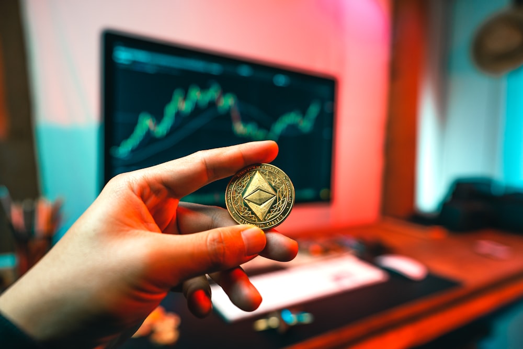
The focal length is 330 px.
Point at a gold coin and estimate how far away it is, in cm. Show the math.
Position in the image: (260, 195)
Edges: (225, 198), (294, 193)
Apparent span = √((294 − 225)² + (198 − 193)²) = 69 px
Physical span ≈ 4.0 cm
Distance from the camera = focal length × physical span ÷ apparent span = 330 × 4.0 ÷ 69 = 19.1 cm
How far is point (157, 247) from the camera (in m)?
0.15
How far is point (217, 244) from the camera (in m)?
0.16
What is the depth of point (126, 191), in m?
0.16
